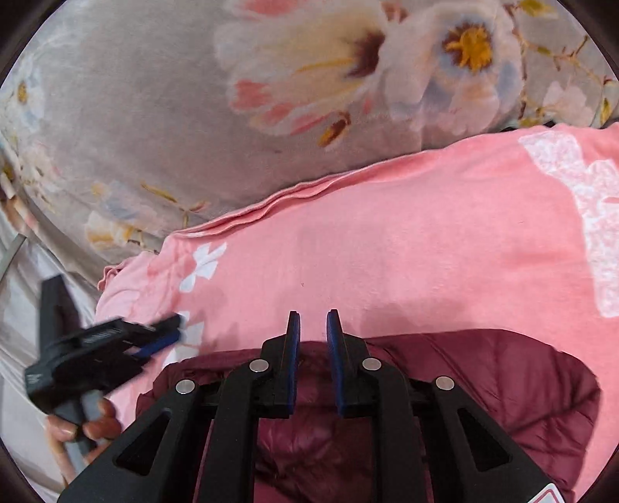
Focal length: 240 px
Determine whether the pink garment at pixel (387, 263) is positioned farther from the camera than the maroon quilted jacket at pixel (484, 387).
yes
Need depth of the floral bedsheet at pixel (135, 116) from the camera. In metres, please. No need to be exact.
0.19
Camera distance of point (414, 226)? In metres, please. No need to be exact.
0.22
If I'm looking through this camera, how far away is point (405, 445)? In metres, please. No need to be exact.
0.04
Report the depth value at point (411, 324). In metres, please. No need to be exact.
0.18
